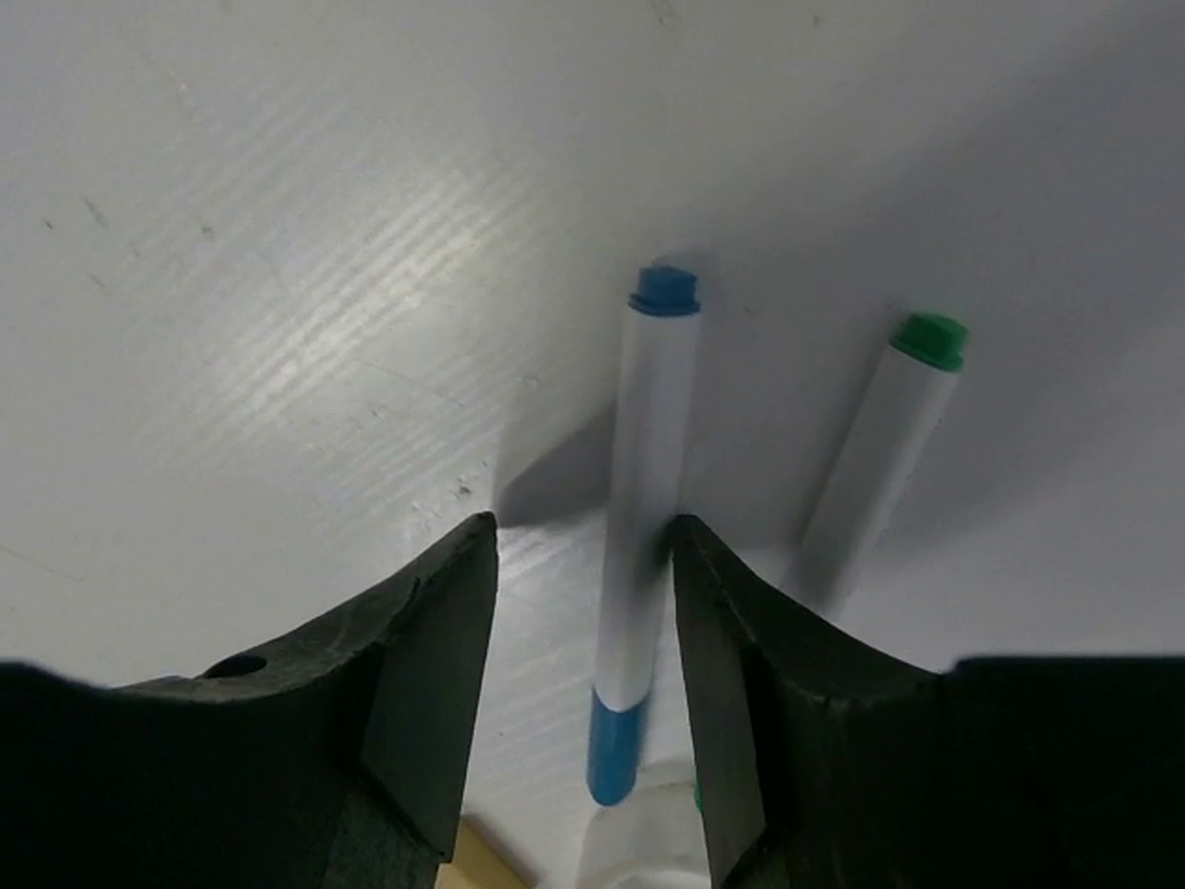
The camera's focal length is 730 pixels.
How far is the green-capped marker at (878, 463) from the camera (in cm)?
14.8
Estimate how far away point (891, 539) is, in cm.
14.3
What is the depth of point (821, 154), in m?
0.119
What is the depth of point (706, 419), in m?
0.138
